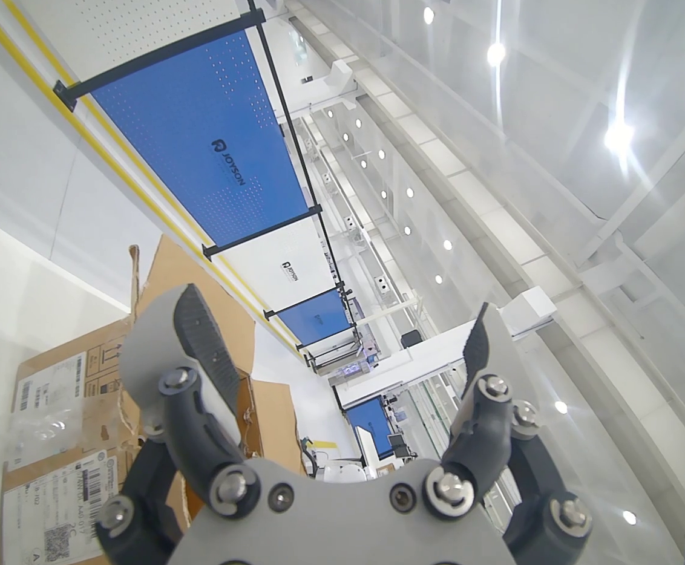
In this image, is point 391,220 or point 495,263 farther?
point 391,220

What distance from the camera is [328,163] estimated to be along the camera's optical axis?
27.550 feet

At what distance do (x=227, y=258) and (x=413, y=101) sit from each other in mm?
6130

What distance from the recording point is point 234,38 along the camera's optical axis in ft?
5.189

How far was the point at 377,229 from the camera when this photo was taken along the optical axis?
8.130 m

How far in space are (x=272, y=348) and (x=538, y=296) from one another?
4.105 m

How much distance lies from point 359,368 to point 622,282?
4.419 metres

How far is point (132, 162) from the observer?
1934mm

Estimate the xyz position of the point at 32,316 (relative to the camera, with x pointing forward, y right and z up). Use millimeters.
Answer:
(354, -409, -43)

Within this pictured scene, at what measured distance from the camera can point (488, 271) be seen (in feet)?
18.929

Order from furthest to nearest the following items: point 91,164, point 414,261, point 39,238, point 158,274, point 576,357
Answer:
point 414,261 → point 576,357 → point 91,164 → point 39,238 → point 158,274

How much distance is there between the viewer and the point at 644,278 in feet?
12.034

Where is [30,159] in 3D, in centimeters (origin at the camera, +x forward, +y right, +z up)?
(116.3, -134.7, 53.5)

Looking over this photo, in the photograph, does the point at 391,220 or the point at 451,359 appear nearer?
the point at 451,359

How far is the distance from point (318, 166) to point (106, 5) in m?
7.430

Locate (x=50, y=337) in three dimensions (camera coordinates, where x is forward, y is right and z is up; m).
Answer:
(0.367, -0.397, -0.074)

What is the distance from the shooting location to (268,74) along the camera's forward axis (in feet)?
6.307

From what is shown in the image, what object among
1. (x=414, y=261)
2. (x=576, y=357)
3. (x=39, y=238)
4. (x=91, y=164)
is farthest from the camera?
(x=414, y=261)

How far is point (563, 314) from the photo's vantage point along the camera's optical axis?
444.9 centimetres

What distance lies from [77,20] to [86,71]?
0.791 ft

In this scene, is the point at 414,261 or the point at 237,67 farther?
the point at 414,261

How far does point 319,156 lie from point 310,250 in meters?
6.170

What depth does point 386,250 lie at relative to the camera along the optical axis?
7.961 meters
